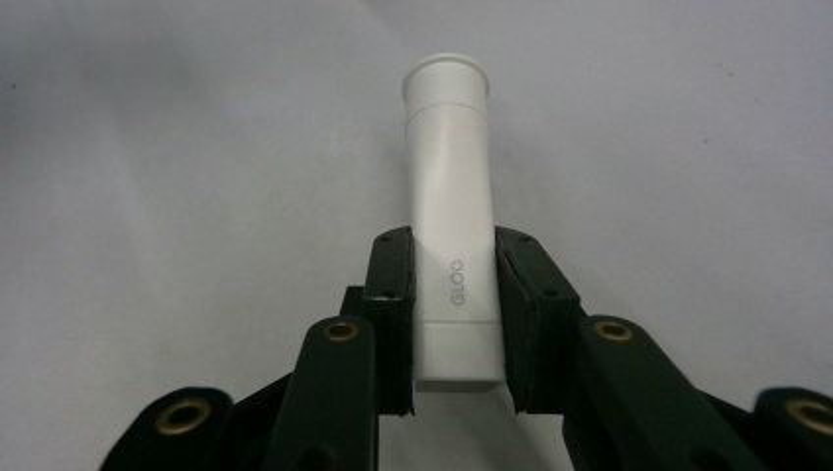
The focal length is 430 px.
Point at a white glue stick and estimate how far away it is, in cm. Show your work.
Position in the image: (450, 210)
Opposite edges: (411, 223), (491, 220)
Size in the image = sqrt((491 - 411)^2 + (223 - 220)^2) = 80 px
Actual size: about 1.6 cm
Depth = focal length * actual size / size in the image = 430 * 1.6 / 80 = 8.6 cm
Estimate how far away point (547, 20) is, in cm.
19.2
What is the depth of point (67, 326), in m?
0.134
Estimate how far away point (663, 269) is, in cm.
12.9
